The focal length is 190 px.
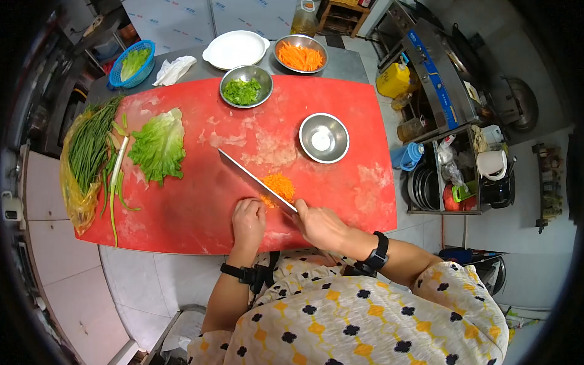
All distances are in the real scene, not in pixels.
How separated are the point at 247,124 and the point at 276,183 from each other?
0.179 m

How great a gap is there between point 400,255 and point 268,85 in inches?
20.05

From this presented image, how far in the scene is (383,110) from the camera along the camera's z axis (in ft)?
4.959

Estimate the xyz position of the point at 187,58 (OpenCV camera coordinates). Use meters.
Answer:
(-0.340, -0.399, 0.452)

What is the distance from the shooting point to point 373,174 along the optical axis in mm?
537

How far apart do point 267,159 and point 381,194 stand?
0.352 m

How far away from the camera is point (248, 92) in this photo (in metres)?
0.471

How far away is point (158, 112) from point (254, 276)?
528mm

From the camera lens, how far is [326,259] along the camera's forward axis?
43.8 centimetres

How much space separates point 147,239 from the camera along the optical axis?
1.334ft

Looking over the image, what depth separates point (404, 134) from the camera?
1414mm

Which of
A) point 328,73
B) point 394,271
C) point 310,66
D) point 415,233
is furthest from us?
point 415,233

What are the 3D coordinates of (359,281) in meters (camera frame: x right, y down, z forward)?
(0.096, 0.142, 0.234)

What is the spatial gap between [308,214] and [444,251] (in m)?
2.172

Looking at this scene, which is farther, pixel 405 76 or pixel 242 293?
pixel 405 76

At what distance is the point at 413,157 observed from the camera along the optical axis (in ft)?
3.821

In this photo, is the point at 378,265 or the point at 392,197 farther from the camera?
the point at 392,197

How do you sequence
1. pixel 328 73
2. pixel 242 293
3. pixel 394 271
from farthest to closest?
pixel 328 73
pixel 242 293
pixel 394 271

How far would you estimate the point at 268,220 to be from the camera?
18.56 inches

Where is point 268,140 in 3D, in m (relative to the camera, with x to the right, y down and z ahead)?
(-0.062, -0.110, 0.494)

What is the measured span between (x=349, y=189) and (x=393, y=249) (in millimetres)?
244

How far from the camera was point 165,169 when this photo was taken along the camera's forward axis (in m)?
0.412

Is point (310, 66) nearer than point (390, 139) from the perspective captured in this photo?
Yes
